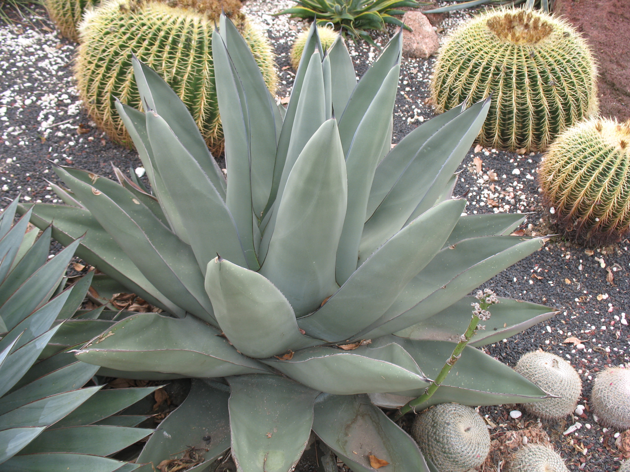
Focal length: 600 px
The picture puts the curved agave leaf near <309, 224> at a depth of 94.6 cm.
